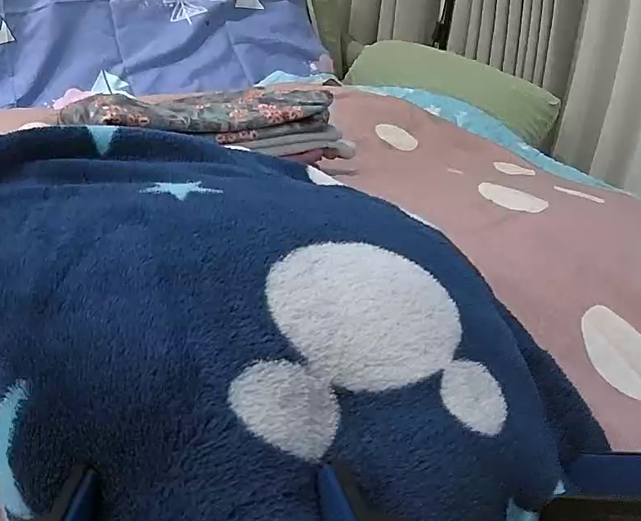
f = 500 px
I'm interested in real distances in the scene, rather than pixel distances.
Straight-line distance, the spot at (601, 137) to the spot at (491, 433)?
around 115.1 centimetres

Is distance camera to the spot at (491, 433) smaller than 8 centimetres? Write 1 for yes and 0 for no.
0

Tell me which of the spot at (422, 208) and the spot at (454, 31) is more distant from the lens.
the spot at (454, 31)

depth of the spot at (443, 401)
around 13.7 centimetres

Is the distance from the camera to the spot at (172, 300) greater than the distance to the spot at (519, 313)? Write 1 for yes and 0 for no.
0

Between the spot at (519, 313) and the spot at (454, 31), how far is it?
around 116.0 centimetres

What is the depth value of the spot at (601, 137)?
around 103.9 centimetres

